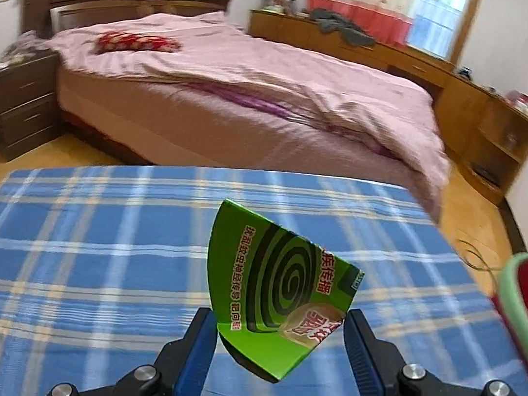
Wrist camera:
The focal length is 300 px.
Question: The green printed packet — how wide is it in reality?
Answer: That'd be about 2.3 inches.

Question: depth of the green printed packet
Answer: That's 4.9 inches.

